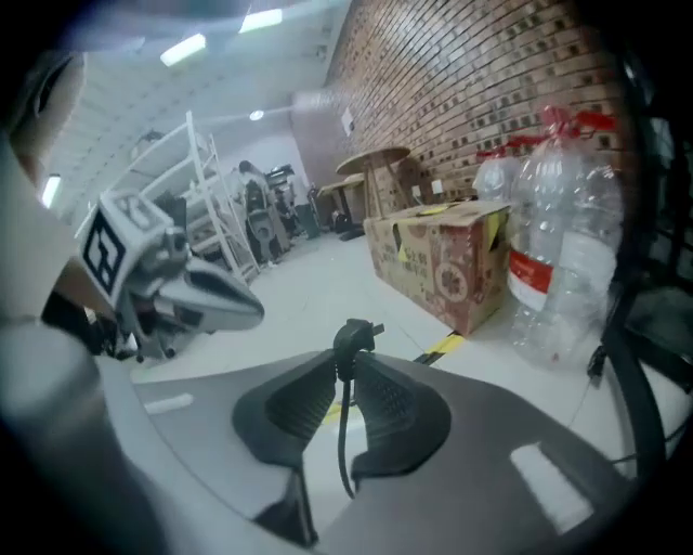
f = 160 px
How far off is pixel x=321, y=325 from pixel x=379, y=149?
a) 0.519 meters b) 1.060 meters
b) 1.060 meters
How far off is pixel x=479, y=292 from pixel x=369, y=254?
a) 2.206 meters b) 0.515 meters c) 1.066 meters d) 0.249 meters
c) 1.066 meters
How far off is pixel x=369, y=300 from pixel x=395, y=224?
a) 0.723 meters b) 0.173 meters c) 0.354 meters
c) 0.354 meters
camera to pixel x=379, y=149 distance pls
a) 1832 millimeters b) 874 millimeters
b) 874 millimeters
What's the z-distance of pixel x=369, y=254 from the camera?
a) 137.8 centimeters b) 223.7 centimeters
a) 137.8 centimeters
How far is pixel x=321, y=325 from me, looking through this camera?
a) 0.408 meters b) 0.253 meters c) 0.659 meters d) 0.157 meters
c) 0.659 meters
